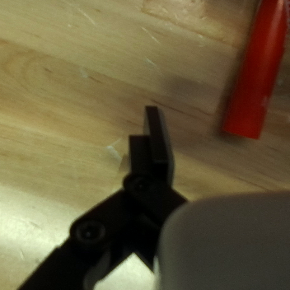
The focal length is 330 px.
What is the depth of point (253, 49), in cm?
16.3
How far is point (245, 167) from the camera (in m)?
0.178
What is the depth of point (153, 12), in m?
0.165
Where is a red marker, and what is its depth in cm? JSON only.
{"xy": [263, 61], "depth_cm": 16.1}
